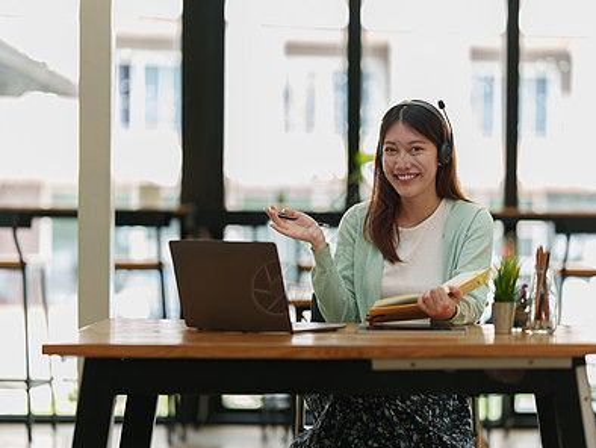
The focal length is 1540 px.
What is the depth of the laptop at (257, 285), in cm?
276.6
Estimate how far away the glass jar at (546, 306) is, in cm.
286.3
